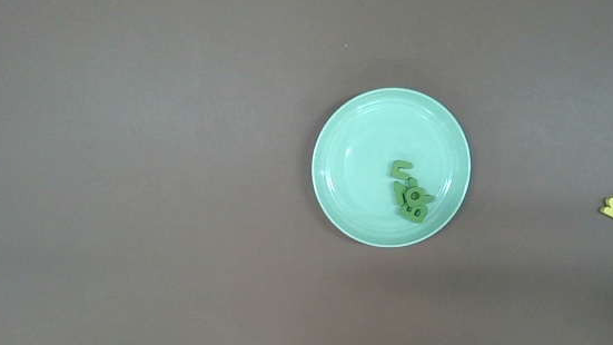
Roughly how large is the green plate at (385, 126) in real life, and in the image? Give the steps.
Physical span ≈ 19.8 cm
Opposite edges: (391, 88), (391, 246)
Span in pixels = 246 - 88 = 158 px
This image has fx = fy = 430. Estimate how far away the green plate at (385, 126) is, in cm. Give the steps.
Distance from the camera = focal length · physical span / span in pixels = 430 · 19.8 / 158 = 53.9 cm
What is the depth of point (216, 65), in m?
0.549
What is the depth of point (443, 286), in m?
0.597
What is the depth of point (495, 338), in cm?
60.8
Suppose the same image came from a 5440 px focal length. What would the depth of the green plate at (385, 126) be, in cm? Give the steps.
Distance from the camera = focal length · physical span / span in pixels = 5440 · 19.8 / 158 = 681.7 cm
